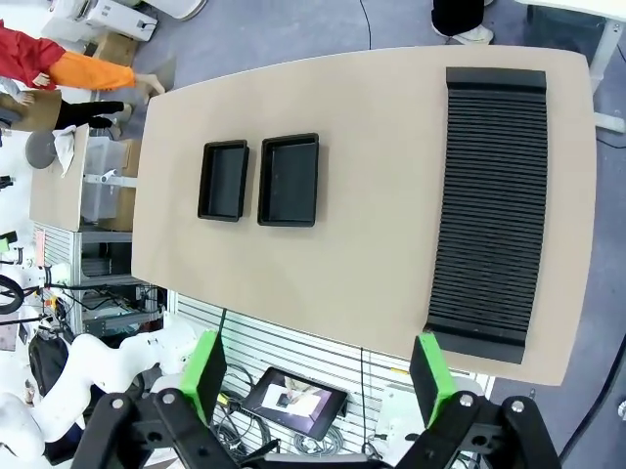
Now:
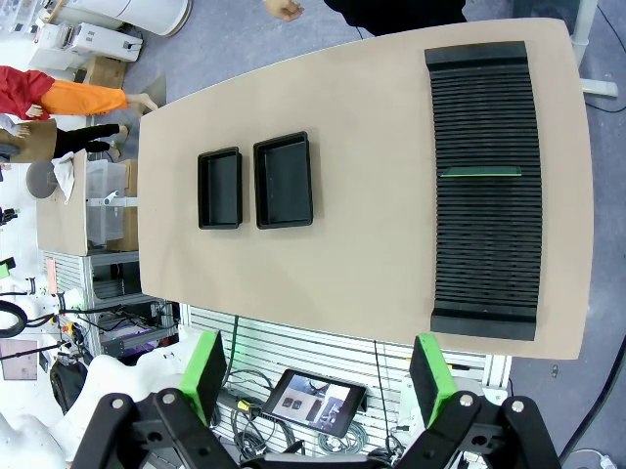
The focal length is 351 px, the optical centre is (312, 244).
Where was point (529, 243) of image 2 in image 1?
[526, 269]
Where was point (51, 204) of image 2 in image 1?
[47, 175]
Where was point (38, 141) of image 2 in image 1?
[42, 110]
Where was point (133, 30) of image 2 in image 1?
[149, 10]
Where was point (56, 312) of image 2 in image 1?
[41, 285]
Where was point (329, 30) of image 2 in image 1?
[346, 33]
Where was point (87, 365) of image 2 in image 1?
[68, 343]
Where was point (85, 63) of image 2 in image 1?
[97, 38]
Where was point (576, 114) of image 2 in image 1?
[587, 148]
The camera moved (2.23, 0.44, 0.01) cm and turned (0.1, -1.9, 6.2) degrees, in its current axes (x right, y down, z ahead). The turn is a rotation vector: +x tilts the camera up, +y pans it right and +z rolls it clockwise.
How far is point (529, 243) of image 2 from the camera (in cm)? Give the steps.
In image 1: (526, 269)
Lens distortion: too large to triangulate
Depth by eye ≈ 48.0 cm
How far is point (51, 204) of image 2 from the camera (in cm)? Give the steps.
In image 1: (47, 175)
Lens distortion: too large to triangulate
Depth by eye ≈ 194.1 cm
